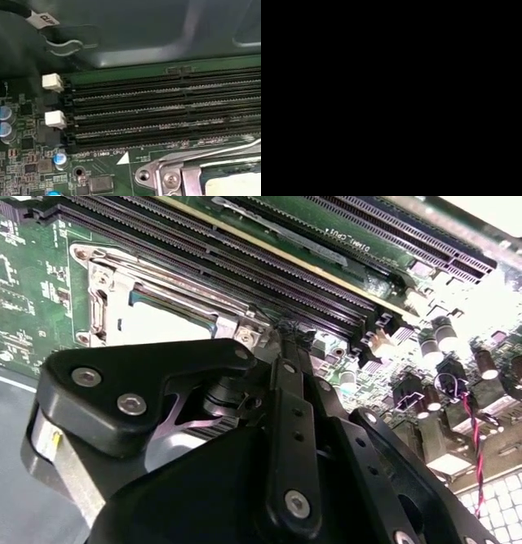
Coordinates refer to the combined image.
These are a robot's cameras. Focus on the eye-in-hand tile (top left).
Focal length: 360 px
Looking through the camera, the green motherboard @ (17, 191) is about 6.7 inches away.
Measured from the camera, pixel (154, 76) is 7.8 inches away.
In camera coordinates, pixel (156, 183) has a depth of 6.7 inches.
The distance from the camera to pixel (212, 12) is 6.8 inches.
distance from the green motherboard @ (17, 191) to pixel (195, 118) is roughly 3.9 inches
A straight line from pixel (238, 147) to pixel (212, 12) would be 2.6 inches long.
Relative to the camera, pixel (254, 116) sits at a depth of 7.5 inches.
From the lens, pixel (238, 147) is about 7.1 inches away.
